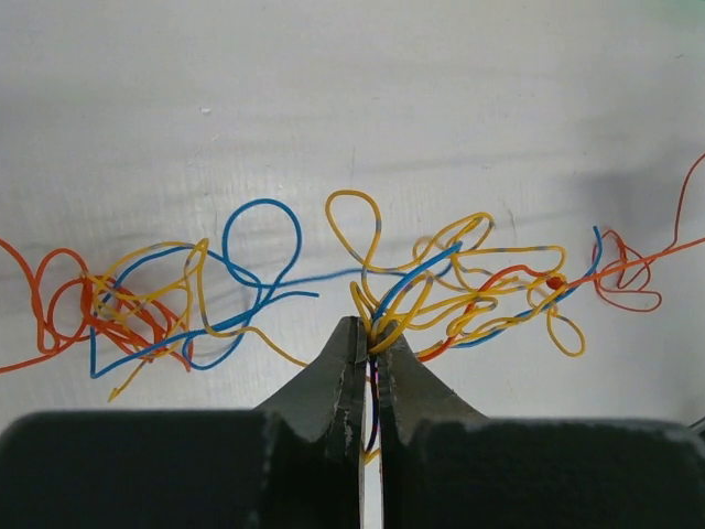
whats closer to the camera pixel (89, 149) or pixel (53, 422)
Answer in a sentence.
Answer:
Of pixel (89, 149) and pixel (53, 422), the shallower in depth is pixel (53, 422).
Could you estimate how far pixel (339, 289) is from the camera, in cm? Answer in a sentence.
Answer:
Pixel (339, 289) sits 25.1 centimeters from the camera.
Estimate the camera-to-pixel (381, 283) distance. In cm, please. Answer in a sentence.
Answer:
The distance between the lens and pixel (381, 283) is 26.2 centimeters.
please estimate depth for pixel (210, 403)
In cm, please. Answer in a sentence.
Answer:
Relative to the camera, pixel (210, 403) sits at a depth of 23.1 centimeters.
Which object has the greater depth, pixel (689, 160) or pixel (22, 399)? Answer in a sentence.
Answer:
Given pixel (689, 160) and pixel (22, 399), the farther one from the lens is pixel (689, 160).
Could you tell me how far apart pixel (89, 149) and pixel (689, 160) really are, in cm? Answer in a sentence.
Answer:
The distance from pixel (89, 149) to pixel (689, 160) is 40.8 centimeters.
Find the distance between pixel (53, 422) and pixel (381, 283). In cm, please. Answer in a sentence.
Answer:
Measured point to point, pixel (53, 422) and pixel (381, 283) are 23.1 centimeters apart.
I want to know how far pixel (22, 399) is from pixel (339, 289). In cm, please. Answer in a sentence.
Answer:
Pixel (22, 399) and pixel (339, 289) are 14.4 centimeters apart.
